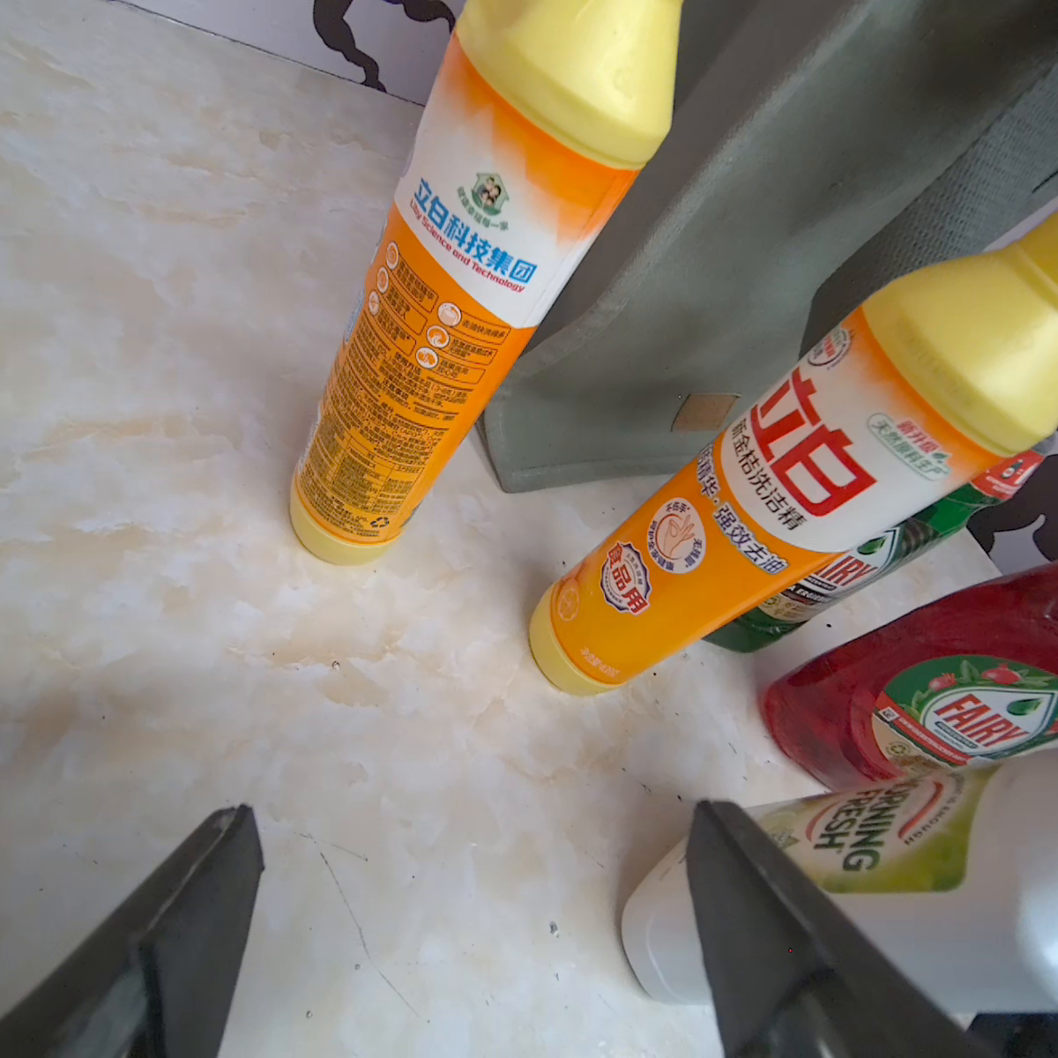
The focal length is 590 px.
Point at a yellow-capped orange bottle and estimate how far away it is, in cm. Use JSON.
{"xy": [935, 383], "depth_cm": 14.3}
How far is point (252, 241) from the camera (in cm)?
34.7
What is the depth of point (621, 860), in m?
0.251
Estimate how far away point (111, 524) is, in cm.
22.8
